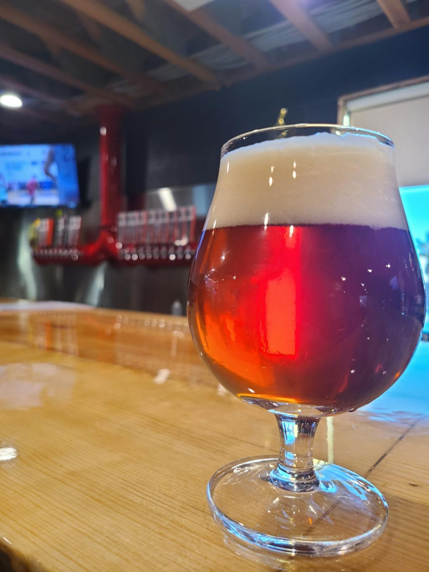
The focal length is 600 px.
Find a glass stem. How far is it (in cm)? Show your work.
Position in the image: (295, 455)
Edges: (294, 491), (296, 419)
Span in pixels = √((296 − 294)² + (491 − 419)²) = 72 px
True span ≈ 2.9 cm
Depth = focal length × true span ÷ span in pixels = 600 × 2.9 ÷ 72 = 24.2 cm
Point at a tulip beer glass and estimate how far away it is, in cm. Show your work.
Position in the image: (305, 320)
Edges: (298, 550), (308, 124)
Span in pixels = √((308 − 298)² + (550 − 124)²) = 426 px
True span ≈ 16.0 cm
Depth = focal length × true span ÷ span in pixels = 600 × 16.0 ÷ 426 = 22.5 cm
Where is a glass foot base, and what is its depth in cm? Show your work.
Position in the image: (296, 512)
Edges: (207, 495), (385, 521)
Span in pixels = √((385 − 207)² + (521 − 495)²) = 180 px
True span ≈ 6.6 cm
Depth = focal length × true span ÷ span in pixels = 600 × 6.6 ÷ 180 = 22.0 cm
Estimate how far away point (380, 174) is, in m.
0.238
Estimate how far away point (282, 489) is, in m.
0.235
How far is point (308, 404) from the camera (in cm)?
22.2
